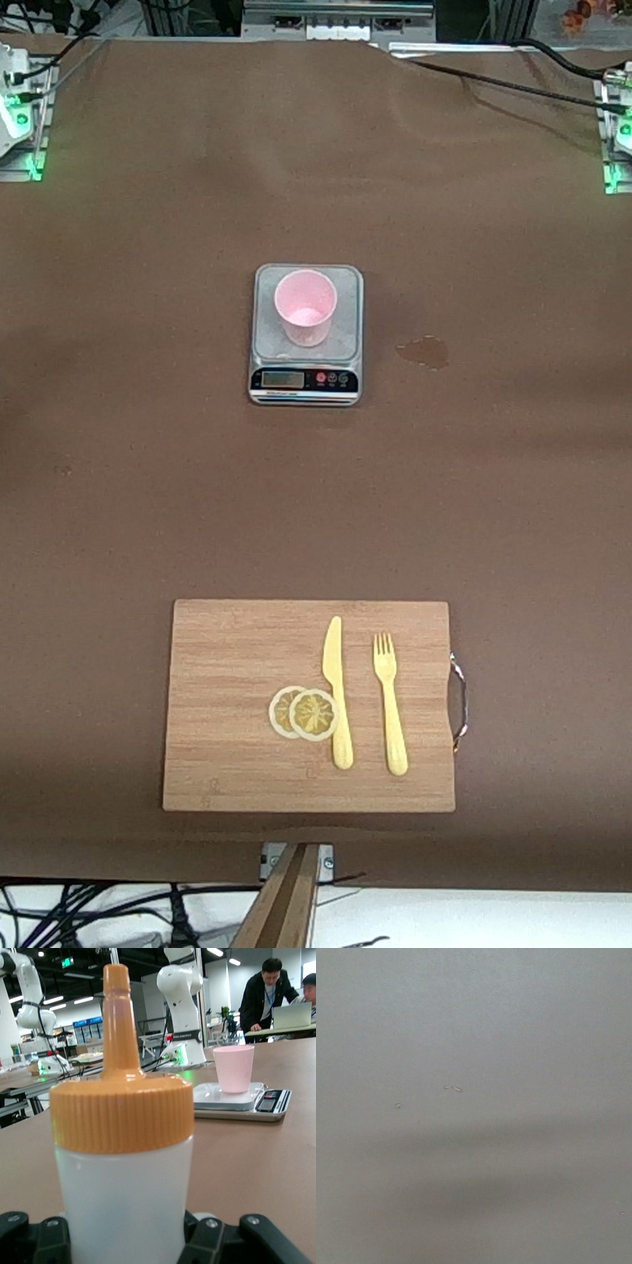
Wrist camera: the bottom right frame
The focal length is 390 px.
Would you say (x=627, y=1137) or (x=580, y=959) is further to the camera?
(x=627, y=1137)

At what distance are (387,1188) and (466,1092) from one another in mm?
182

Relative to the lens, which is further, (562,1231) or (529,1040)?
(562,1231)

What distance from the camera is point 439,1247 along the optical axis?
0.574m

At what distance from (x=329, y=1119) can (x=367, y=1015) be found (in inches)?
6.01

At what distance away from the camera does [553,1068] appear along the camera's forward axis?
53.1cm

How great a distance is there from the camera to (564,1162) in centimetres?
55.2

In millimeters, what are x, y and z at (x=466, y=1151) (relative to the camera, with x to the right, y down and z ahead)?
(-10, 66, 550)

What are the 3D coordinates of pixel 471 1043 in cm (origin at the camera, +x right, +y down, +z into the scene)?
(-0.4, -8.2, 52.6)

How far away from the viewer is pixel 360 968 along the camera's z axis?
0.512 metres

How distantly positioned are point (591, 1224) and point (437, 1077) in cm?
31.1

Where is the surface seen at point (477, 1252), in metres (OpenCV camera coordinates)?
(0.006, 0.223, 0.574)

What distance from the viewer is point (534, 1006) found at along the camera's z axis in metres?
0.518

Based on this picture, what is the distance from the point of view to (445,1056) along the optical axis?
1.736ft

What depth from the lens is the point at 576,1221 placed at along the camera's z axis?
0.565 meters

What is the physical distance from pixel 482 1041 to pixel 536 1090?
0.321 feet

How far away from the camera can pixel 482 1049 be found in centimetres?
52.7

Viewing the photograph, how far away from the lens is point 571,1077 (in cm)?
53.2

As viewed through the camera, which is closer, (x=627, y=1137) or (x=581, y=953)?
(x=581, y=953)

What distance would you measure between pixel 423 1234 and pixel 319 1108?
23.8 centimetres

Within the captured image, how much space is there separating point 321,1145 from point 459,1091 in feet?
0.702
